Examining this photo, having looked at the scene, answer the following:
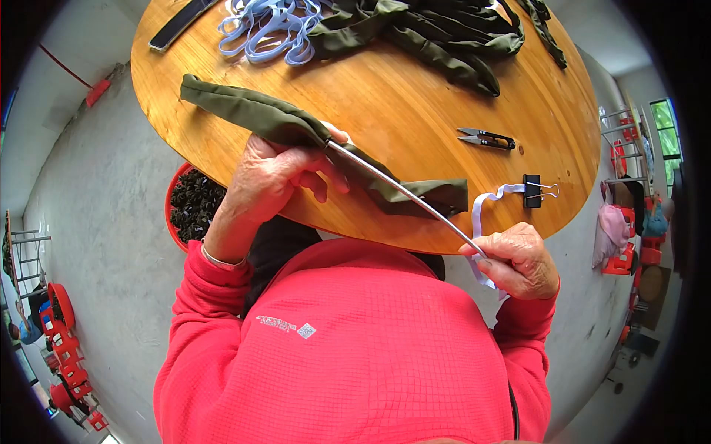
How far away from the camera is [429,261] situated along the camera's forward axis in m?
0.503

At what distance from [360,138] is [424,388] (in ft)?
0.843

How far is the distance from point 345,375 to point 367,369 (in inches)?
0.73

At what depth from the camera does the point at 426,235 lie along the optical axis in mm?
258

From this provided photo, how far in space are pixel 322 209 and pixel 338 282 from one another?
0.082 m

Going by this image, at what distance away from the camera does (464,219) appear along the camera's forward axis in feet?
0.854

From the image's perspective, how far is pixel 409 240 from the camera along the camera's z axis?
0.258m

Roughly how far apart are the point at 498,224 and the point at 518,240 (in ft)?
0.408

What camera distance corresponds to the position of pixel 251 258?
444 mm

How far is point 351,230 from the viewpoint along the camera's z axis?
253mm

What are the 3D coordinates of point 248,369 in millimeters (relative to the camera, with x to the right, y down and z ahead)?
(-63, 102, 123)

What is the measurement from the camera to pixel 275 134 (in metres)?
0.179

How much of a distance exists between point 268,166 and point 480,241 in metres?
0.196

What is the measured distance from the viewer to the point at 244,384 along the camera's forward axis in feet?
0.370

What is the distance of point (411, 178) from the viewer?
10.09 inches

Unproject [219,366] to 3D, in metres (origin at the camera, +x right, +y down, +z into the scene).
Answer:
(-0.092, 0.111, 0.129)

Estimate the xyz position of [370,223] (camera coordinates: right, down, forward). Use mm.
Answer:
(34, 3, 254)

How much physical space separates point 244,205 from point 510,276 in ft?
0.800
